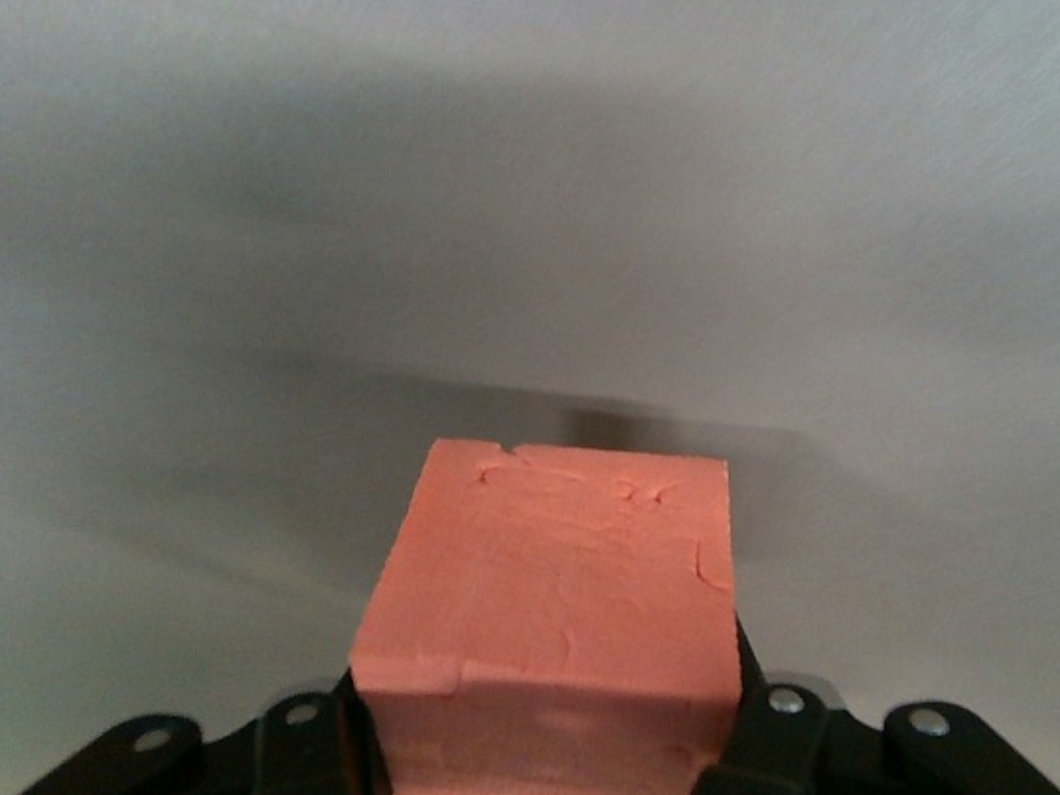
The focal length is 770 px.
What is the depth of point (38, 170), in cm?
20.1
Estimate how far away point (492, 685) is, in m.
0.112
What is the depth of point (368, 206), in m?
0.191
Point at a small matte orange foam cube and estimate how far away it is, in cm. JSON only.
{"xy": [545, 673], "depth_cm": 11.3}
